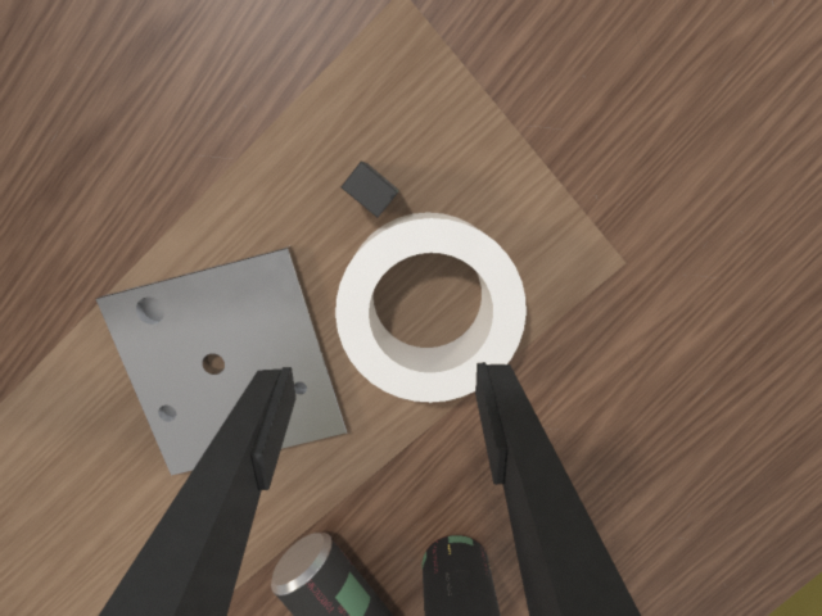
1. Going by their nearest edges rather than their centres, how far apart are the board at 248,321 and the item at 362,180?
0.06 metres
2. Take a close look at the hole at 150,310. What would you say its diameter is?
0.02 metres
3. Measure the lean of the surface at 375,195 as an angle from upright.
90°
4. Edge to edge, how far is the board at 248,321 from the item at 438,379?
0.02 metres
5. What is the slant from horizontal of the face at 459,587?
90°
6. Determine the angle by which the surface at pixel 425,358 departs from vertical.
0°
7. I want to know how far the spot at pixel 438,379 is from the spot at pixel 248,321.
0.14 metres
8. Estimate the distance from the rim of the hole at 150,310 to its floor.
0.01 metres
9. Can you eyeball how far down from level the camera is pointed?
75°
